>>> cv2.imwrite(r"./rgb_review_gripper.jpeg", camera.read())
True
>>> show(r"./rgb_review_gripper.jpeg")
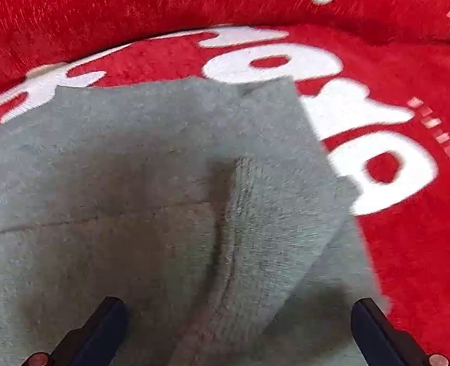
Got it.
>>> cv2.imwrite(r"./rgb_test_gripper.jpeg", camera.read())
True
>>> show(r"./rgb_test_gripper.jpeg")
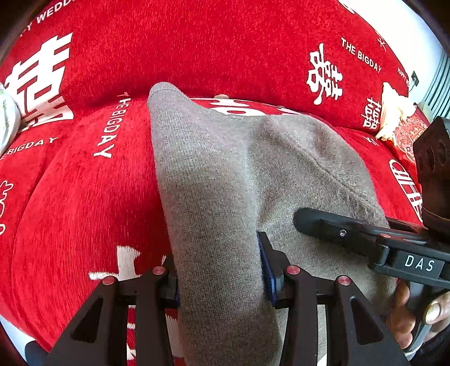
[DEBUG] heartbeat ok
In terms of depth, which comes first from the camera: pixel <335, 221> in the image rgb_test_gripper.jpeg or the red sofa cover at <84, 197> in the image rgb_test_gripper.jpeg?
Pixel <335, 221> in the image rgb_test_gripper.jpeg is closest.
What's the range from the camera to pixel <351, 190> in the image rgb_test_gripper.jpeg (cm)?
Its depth is about 11.1cm.
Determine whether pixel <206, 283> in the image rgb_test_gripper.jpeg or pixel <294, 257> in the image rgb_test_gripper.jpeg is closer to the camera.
The nearer one is pixel <206, 283> in the image rgb_test_gripper.jpeg.
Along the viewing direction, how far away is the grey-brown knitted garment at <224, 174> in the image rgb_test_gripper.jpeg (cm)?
11.7cm from the camera.
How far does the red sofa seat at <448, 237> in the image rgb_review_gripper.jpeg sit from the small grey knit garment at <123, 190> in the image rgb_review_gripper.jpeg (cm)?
Straight line: 22.4cm.
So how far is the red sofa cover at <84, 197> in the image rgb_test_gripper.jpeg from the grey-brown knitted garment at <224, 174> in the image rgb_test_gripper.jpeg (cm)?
About 16.8cm.
